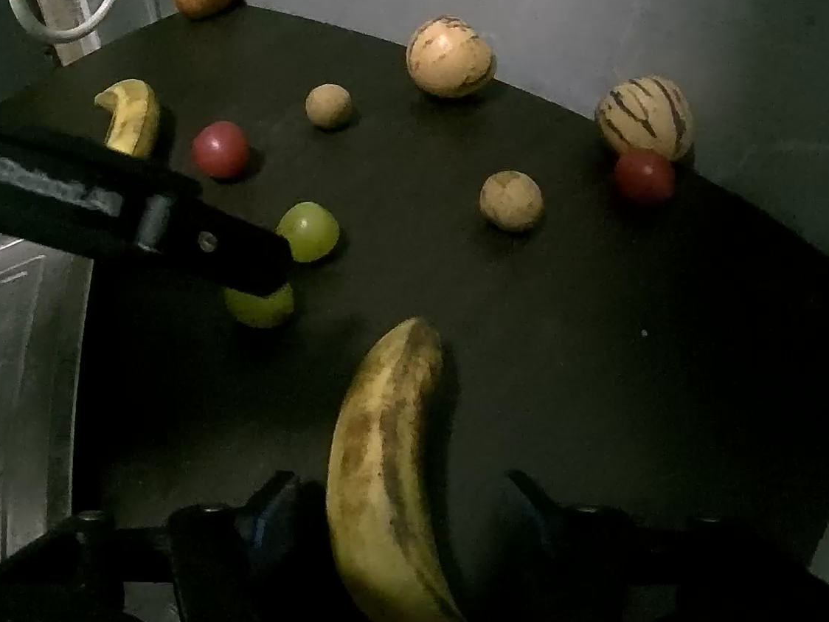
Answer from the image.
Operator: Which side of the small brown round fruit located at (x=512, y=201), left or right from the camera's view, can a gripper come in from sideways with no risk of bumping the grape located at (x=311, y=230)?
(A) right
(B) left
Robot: A
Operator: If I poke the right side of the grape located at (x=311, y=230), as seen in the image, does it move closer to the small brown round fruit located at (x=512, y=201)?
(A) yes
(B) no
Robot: B
